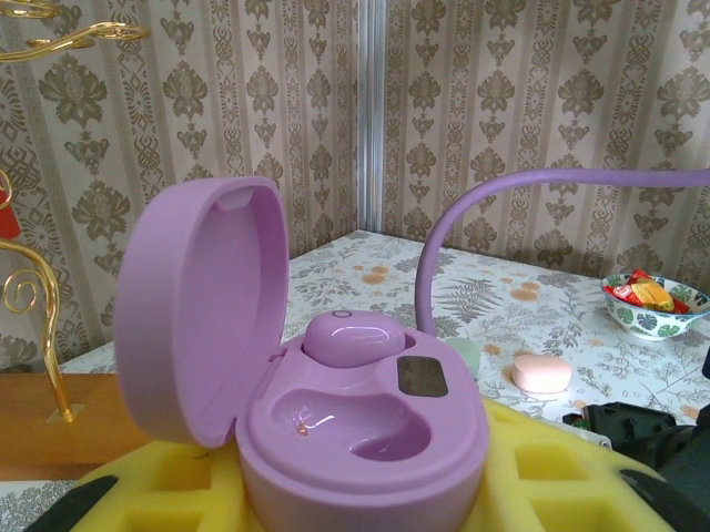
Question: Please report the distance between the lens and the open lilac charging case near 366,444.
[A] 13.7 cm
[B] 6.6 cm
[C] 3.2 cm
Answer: [B] 6.6 cm

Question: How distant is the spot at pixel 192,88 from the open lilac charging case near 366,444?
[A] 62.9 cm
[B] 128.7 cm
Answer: [A] 62.9 cm

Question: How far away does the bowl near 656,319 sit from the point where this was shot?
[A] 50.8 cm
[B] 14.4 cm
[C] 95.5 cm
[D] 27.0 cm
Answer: [A] 50.8 cm

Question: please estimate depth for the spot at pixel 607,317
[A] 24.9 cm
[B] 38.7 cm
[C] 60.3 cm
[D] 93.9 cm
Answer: [C] 60.3 cm

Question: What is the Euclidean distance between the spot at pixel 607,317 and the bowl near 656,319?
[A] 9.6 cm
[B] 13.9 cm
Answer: [A] 9.6 cm

